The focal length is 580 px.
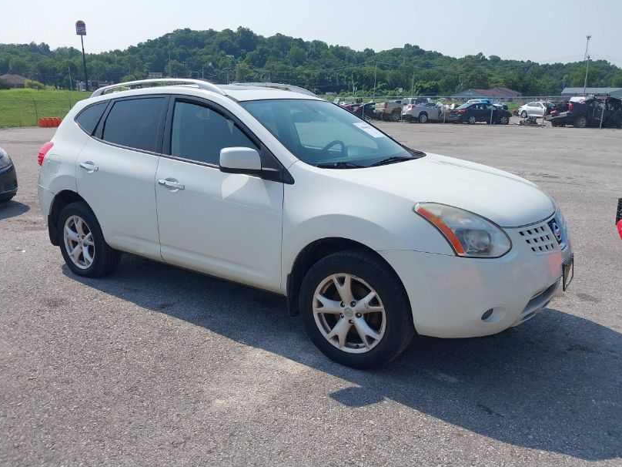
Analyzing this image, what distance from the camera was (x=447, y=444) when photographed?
295 centimetres

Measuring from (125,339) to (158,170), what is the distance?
1.34 meters

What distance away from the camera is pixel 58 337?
4203mm

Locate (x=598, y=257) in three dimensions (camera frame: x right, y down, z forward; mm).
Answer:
(3144, 257, 6350)

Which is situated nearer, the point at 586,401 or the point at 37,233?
the point at 586,401

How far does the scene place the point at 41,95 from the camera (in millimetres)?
72215

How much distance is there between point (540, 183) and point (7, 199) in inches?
383

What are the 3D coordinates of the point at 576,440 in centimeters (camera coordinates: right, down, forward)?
(137, 107, 299)

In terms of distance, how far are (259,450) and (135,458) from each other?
1.99ft

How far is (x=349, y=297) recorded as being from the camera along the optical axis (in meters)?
3.65

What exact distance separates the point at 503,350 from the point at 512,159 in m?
13.4

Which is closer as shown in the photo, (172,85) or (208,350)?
(208,350)

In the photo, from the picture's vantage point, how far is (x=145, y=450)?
2887 mm

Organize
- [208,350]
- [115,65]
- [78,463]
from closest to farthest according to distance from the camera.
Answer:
1. [78,463]
2. [208,350]
3. [115,65]

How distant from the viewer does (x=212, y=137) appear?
4.43 m

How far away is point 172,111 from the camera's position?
4.70 meters

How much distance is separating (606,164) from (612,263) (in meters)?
10.3

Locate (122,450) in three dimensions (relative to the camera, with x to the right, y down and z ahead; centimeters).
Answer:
(-94, 108, 288)

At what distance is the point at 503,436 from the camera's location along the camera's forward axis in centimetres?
303

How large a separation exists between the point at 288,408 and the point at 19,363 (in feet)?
6.15

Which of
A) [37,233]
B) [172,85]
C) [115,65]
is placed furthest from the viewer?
[115,65]

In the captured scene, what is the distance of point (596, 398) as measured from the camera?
341 cm

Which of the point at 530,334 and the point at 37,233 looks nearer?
the point at 530,334
